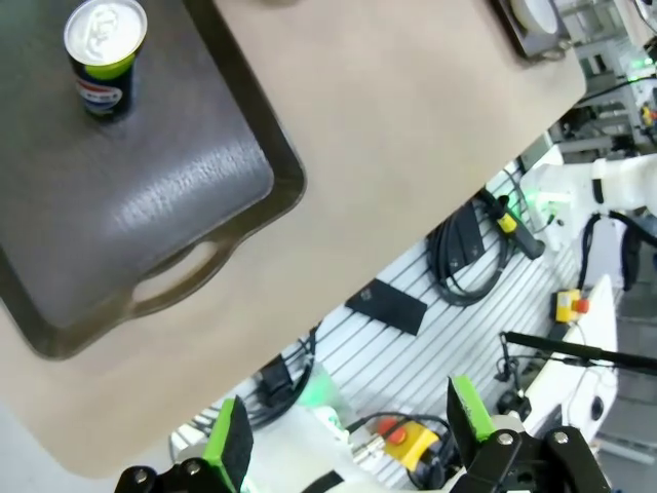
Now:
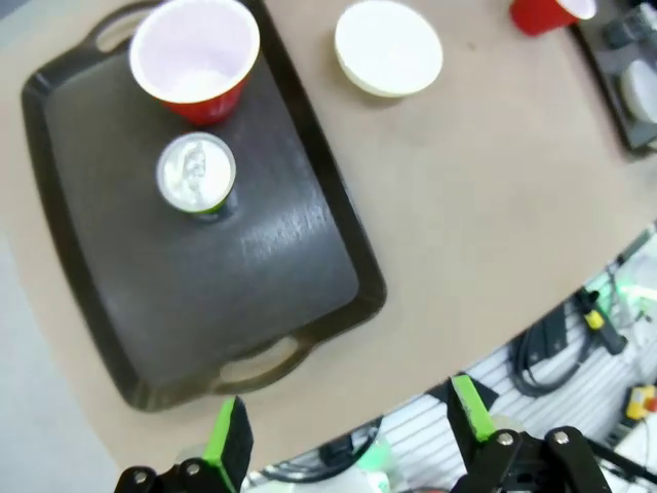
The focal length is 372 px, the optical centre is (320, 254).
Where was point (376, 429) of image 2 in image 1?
[311, 357]
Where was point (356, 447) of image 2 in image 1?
[295, 381]
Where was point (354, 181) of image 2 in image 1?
[256, 73]
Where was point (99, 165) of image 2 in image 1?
out of view
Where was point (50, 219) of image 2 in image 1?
out of view
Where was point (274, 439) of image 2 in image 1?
[209, 367]
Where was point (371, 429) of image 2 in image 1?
[306, 357]
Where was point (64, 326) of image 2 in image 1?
out of view
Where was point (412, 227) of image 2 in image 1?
[319, 118]
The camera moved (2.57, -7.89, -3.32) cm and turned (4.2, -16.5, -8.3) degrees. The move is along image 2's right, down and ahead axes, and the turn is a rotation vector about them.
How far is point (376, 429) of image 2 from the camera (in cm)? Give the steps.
Same point in image 1: (311, 357)
Lens distortion: too large to triangulate
Estimated depth ≈ 54.4 cm
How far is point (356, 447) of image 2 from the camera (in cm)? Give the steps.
Same point in image 1: (295, 381)
Lens distortion: too large to triangulate
Estimated depth ≈ 53.6 cm
